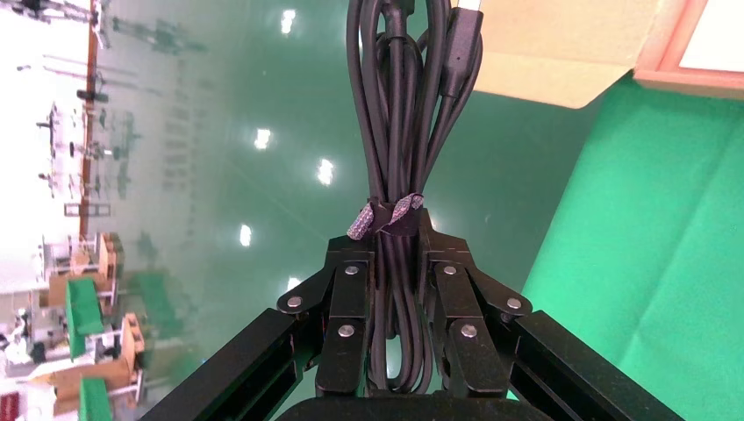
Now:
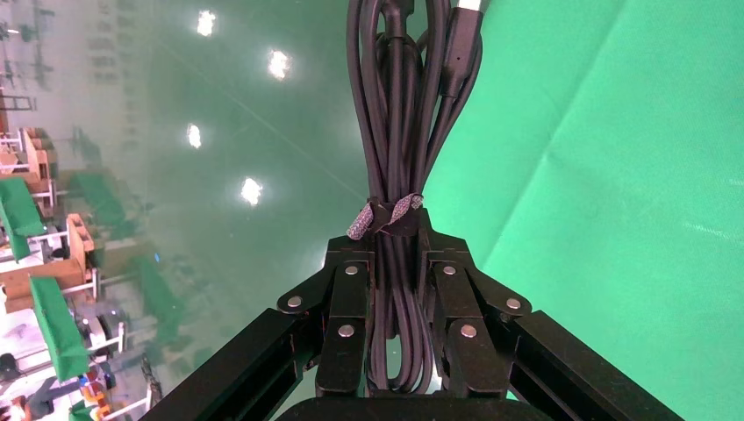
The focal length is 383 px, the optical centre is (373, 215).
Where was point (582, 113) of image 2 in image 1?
[666, 296]
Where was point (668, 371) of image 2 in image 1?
out of view
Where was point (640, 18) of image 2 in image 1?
[712, 220]
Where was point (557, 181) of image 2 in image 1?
[649, 357]
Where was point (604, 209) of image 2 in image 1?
[708, 393]
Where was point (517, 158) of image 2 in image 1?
[603, 330]
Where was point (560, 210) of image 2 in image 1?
[656, 387]
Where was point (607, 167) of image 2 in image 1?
[703, 351]
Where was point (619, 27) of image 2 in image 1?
[692, 225]
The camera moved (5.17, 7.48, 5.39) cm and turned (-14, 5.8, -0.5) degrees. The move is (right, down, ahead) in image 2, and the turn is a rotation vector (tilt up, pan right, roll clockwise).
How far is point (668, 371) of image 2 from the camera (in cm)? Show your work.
Same point in image 1: out of view, so can't triangulate
Depth by eye ≈ 32.5 cm
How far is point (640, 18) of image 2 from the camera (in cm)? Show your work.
Same point in image 1: (712, 220)
Lens distortion: small
Without the rotation = (712, 220) rotated by (14, -5.8, 0.5) degrees = (656, 131)
Shift in y = 131 - 18 = 113 px
Pixels from centre = 131 - 215 = -84 px
Depth = (focal length · move down - pixels from centre · move ahead) / shift = (383 · 7.48 - (-84) · 5.39) / 113 = (2864.84 - (-452.76)) / 113 = 3317.6 / 113 = 29.4 cm
